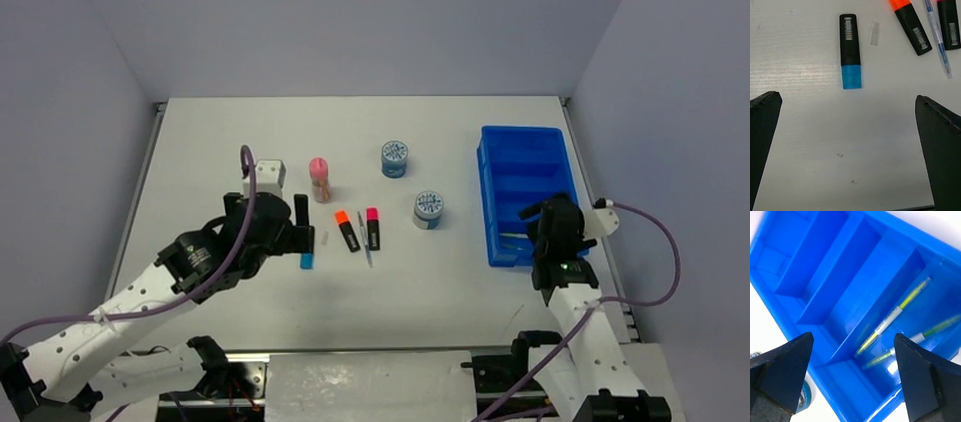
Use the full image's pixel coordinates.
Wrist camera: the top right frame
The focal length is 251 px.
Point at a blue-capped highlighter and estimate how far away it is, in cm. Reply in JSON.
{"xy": [850, 51], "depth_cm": 34.3}
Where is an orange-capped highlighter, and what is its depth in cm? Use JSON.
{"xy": [909, 18], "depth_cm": 35.2}
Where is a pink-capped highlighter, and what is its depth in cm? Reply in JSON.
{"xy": [948, 12], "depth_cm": 35.8}
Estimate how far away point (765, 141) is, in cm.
12.8
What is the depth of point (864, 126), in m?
0.35
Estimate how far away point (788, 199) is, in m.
0.34
